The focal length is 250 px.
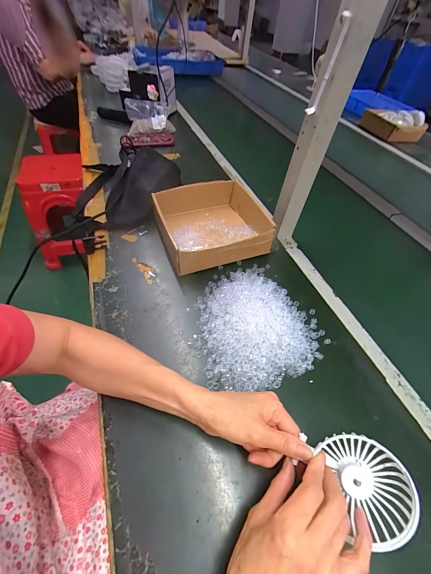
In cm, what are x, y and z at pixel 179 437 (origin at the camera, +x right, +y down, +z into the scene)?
(-4.6, 19.1, 32.1)

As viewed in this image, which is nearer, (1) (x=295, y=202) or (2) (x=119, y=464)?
(2) (x=119, y=464)

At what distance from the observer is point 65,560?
285 mm

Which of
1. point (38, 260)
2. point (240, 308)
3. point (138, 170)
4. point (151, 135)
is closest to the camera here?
point (240, 308)

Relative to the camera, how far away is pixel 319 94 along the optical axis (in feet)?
1.274

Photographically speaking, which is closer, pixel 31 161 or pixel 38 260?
pixel 31 161

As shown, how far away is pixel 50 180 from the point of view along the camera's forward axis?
43.83 inches

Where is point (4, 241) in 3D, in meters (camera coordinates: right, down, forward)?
(-1.354, -0.294, 1.624)

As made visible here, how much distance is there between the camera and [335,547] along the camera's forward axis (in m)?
0.207

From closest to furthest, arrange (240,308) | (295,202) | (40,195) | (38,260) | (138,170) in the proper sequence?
(240,308) → (295,202) → (138,170) → (40,195) → (38,260)

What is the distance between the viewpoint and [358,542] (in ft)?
0.713

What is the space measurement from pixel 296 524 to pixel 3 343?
30.3 centimetres

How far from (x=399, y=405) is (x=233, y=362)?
0.242 m

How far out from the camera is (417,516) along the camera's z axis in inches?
8.71

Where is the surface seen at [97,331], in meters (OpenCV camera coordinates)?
(-0.162, 0.061, 0.346)

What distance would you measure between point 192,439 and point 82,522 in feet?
0.566

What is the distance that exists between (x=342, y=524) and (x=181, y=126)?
1.125 meters

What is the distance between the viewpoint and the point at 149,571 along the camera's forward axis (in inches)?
9.81

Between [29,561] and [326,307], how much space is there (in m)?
0.483

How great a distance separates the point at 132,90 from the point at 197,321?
100.4 cm

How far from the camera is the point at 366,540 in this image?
21.7cm

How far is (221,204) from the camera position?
2.041 feet

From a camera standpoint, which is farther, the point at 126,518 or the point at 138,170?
the point at 138,170
